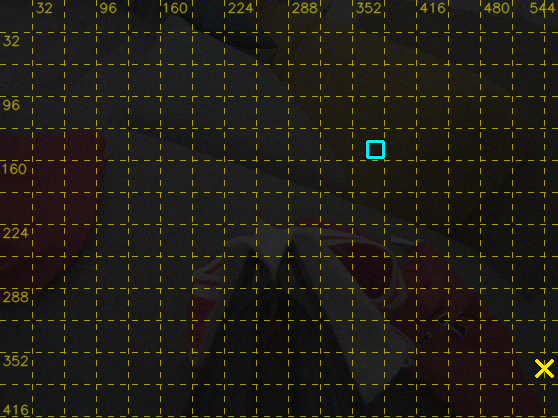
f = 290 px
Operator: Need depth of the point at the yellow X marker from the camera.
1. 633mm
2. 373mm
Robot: 2. 373mm
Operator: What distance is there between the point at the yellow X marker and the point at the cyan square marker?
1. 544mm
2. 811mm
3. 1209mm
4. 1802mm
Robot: 1. 544mm
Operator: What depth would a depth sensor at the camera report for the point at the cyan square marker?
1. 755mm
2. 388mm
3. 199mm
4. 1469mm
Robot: 1. 755mm
